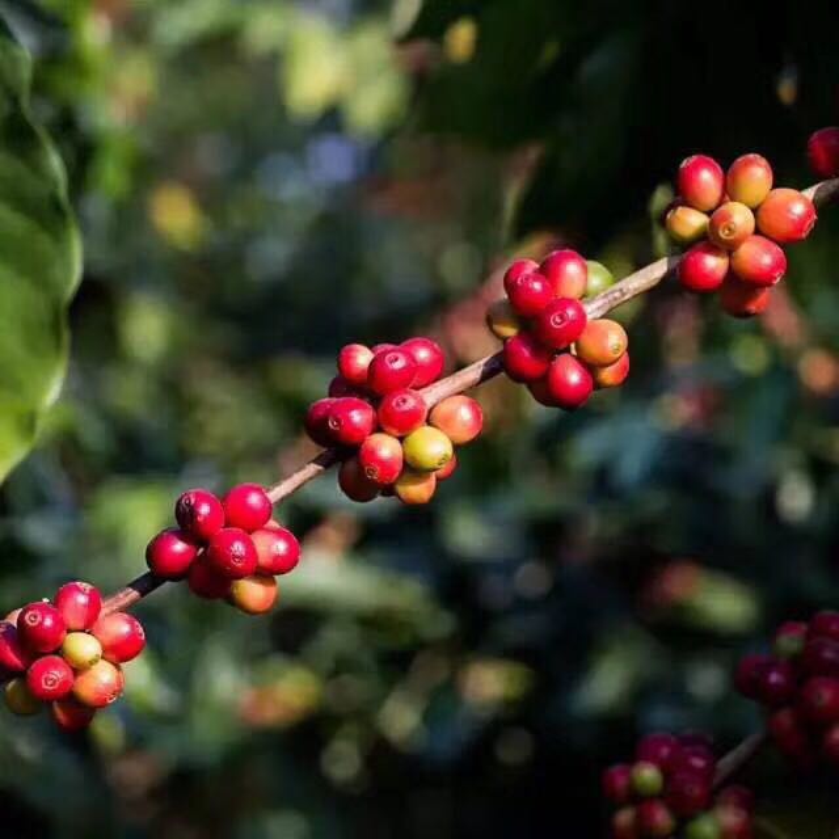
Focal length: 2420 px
Q: If you stretched a string from the point at x=817, y=4 straight to the red coffee cherry at x=787, y=215, how long would it be? (in cm)
A: 20.4
Q: Camera distance of the red coffee cherry at x=787, y=215? (in cm)
A: 62.8
Q: What is the depth value of the point at x=817, y=4? (in cm)
A: 80.9
Q: What's the range from the camera to the point at x=397, y=459? (in cm)
A: 62.0
Q: Calculate the distance from the point at x=601, y=361 to the point at x=397, y=459. (in cm)
A: 5.9
Q: What's the camera depth reading for the point at x=717, y=269? (in cm)
A: 63.1
Q: Could you estimate how far the point at x=601, y=361 is from the camera? (in cm)
A: 63.0
